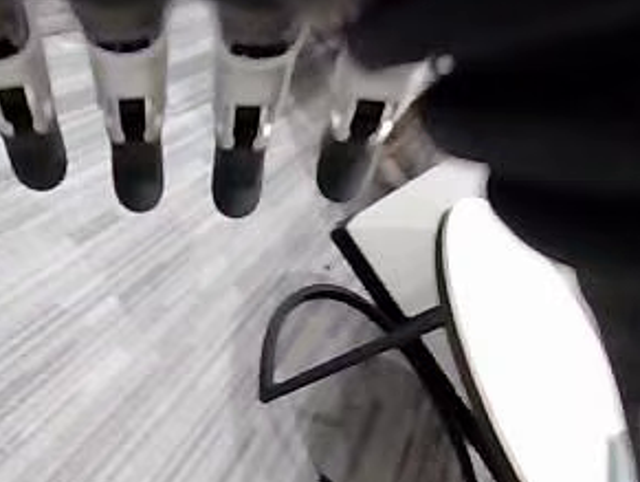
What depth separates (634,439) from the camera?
0.310ft

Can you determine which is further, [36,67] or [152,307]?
[152,307]

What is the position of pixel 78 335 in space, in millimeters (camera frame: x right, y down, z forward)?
(-279, 106, 733)

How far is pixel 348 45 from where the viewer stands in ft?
0.265

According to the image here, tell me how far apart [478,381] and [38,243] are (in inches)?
21.00

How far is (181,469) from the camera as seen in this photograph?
29.90 inches

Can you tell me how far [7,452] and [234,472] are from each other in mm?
332

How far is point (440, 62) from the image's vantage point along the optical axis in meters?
0.078

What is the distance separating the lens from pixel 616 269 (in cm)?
7.5

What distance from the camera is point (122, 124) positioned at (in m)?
0.155

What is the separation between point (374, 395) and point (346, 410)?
0.395ft

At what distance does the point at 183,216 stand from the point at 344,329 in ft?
1.329

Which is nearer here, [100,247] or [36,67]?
[36,67]

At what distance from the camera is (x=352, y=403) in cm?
115.7

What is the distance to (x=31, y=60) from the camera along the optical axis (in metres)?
0.120

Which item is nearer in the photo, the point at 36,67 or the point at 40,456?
the point at 36,67

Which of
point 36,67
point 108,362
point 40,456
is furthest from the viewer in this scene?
point 108,362

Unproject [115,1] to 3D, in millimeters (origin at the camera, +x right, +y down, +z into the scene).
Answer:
(-24, -28, 81)

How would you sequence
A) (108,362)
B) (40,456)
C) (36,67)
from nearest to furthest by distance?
(36,67) < (40,456) < (108,362)

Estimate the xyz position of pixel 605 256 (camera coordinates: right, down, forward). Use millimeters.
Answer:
(29, 2, 75)

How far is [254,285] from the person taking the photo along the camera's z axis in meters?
1.078

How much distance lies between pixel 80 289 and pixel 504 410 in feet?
1.710

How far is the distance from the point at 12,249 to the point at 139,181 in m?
0.619
